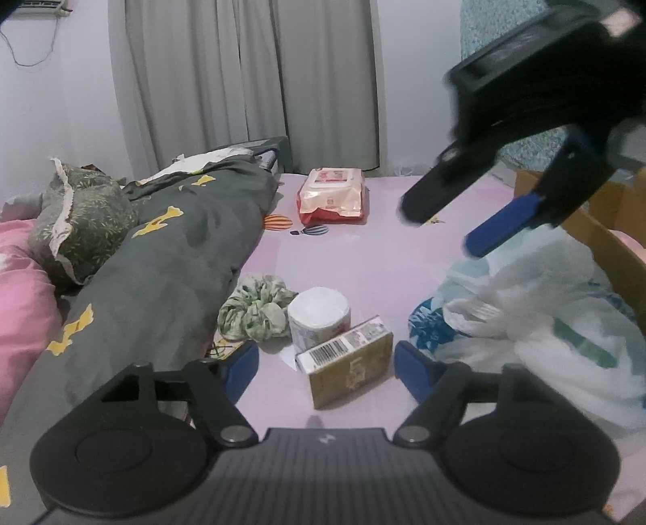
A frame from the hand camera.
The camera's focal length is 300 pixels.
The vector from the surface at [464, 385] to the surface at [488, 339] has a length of one hundred thirty-nine millimetres.
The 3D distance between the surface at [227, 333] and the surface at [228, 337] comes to four millimetres.
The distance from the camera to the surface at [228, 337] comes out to two hundred eighty millimetres.
